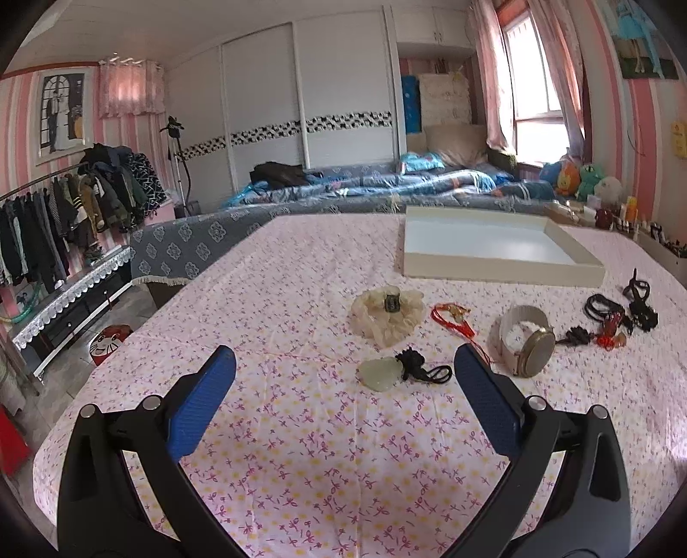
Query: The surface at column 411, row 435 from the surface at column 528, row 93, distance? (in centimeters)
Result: 261.6 cm
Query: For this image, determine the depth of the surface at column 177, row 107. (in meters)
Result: 2.444 m
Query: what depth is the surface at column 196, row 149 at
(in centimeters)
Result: 272.3 cm
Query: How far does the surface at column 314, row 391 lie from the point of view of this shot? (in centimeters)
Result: 19.2 cm
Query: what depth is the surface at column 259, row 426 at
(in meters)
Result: 0.163 m
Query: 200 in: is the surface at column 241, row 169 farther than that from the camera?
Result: no
